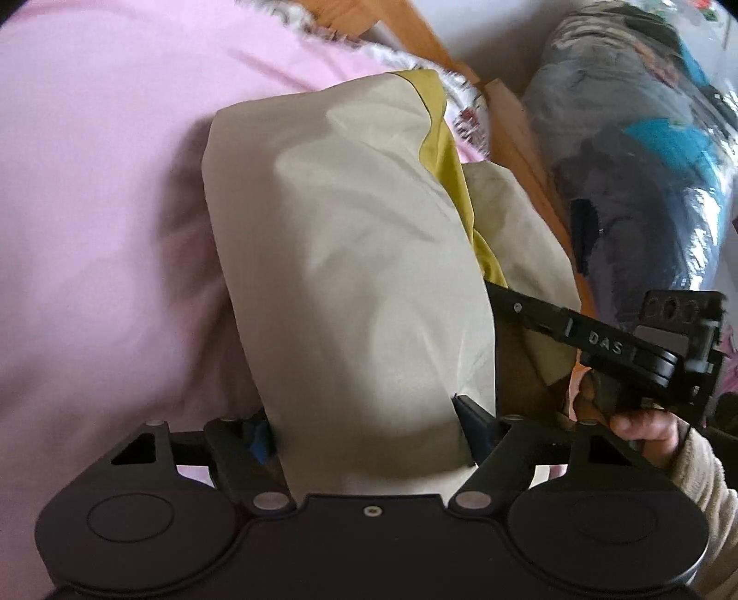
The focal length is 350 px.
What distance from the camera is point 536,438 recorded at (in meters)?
0.082

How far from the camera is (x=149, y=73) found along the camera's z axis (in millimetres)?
113

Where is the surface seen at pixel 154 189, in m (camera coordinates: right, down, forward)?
(-0.098, -0.056, 0.119)

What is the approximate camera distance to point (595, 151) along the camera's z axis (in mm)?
339

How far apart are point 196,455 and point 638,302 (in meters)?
0.437

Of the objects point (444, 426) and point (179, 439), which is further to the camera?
point (444, 426)

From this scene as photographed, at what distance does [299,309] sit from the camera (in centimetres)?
11.0

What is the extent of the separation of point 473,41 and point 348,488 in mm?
675

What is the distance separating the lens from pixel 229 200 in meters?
0.116

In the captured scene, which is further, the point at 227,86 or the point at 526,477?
the point at 227,86

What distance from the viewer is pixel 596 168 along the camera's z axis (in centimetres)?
34.1

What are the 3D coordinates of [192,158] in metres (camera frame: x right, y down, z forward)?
(-0.091, -0.078, 0.137)

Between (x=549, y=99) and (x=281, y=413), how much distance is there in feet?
1.756

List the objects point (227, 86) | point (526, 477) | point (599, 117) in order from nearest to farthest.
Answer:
point (526, 477) < point (227, 86) < point (599, 117)

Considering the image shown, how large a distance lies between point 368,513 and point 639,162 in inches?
18.25

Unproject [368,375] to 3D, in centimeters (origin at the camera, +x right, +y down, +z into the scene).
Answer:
(-0.3, 1.9, 10.9)

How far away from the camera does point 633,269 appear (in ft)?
1.050

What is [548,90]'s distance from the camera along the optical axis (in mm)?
387

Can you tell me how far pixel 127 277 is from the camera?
106 millimetres

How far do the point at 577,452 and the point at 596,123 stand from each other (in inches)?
17.99

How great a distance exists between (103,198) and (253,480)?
4.80 inches

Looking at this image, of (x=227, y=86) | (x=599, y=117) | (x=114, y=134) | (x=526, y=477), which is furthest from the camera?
(x=599, y=117)

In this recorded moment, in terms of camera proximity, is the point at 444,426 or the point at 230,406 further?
the point at 230,406
